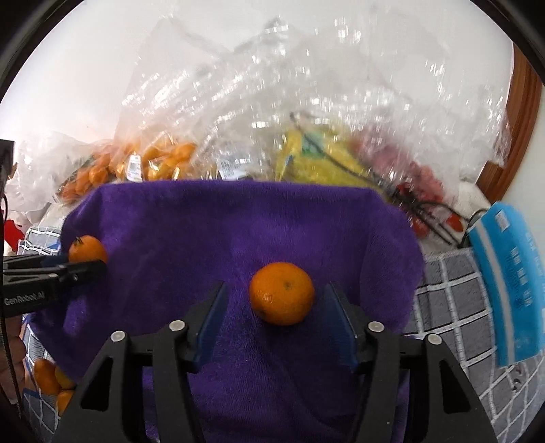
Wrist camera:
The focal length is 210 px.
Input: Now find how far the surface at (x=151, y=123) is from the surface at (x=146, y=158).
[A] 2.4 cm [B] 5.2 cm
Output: [B]
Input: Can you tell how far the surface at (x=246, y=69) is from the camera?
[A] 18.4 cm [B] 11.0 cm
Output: [A]
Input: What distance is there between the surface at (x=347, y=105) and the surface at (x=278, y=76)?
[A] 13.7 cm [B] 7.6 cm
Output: [B]
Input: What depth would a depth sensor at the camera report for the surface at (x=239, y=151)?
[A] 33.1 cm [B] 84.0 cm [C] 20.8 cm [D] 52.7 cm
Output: [C]
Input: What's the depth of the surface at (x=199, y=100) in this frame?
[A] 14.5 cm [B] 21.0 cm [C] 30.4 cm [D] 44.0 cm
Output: [B]
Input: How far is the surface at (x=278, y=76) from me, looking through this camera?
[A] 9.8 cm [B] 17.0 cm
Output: [B]
